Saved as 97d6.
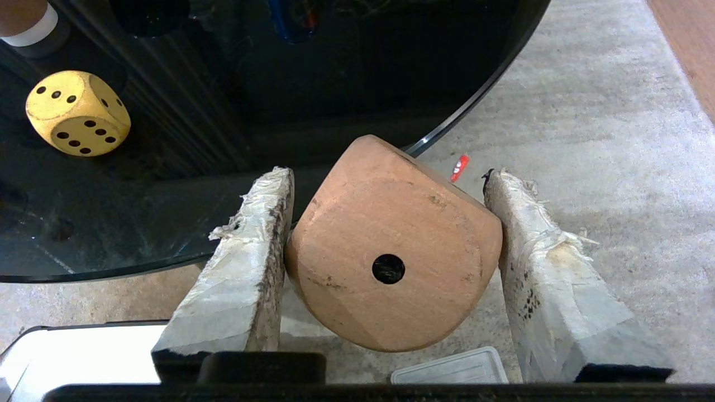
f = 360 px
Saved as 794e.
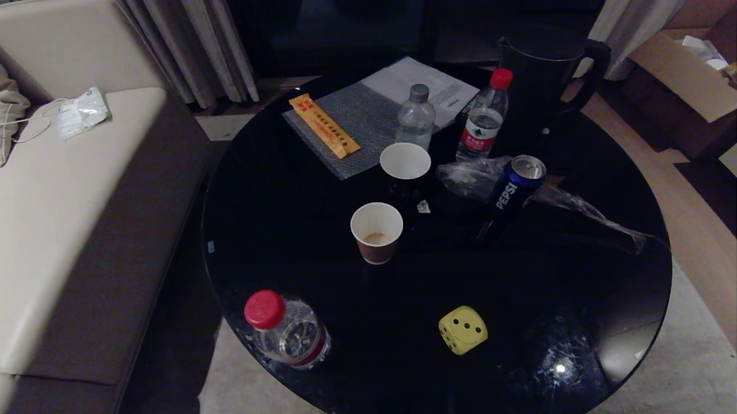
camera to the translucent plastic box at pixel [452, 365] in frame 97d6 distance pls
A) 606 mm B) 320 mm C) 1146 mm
A
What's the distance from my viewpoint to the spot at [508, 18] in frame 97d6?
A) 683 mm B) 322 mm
B
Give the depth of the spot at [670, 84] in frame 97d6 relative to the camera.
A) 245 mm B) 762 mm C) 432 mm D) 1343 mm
B
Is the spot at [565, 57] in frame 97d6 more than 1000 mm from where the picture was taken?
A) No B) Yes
A
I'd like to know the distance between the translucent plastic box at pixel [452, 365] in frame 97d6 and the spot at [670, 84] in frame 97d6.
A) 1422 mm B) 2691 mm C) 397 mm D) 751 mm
D
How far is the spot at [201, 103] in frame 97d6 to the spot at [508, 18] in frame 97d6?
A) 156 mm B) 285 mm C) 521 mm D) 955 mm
B
